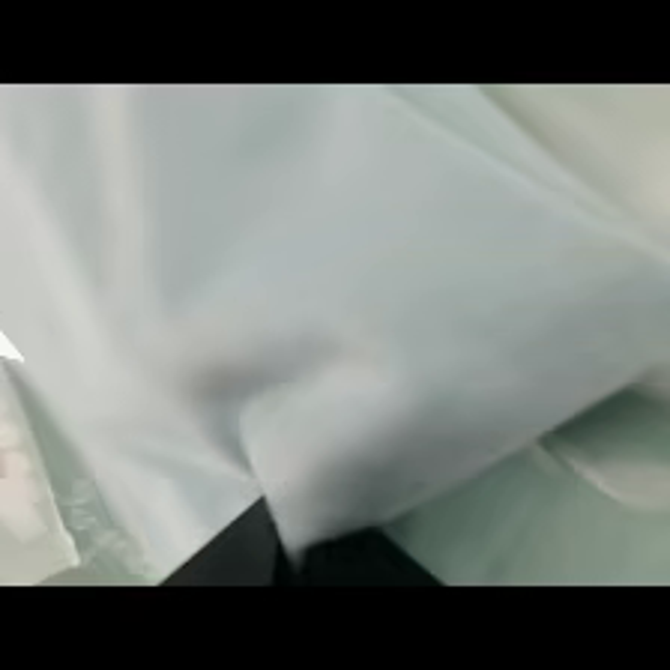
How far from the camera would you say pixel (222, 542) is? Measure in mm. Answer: 150 millimeters.
